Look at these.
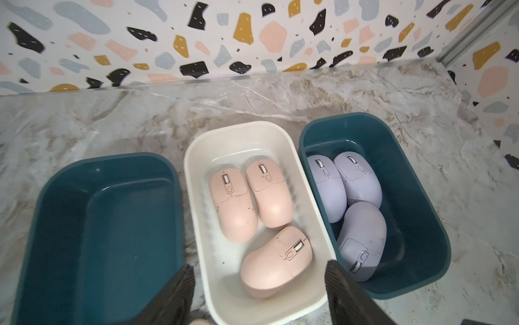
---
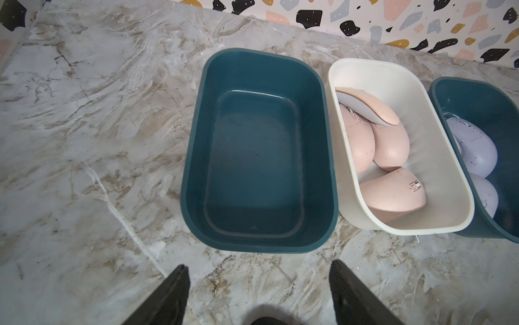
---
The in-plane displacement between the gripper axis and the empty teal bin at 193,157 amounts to 6.7 cm to the left and 1.0 cm up.
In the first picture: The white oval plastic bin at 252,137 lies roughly 22.5 cm from the fingertips.
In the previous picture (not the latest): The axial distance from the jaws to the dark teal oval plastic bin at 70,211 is 13.5 cm.
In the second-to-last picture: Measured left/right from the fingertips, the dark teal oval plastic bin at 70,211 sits 25.4 cm to the left.
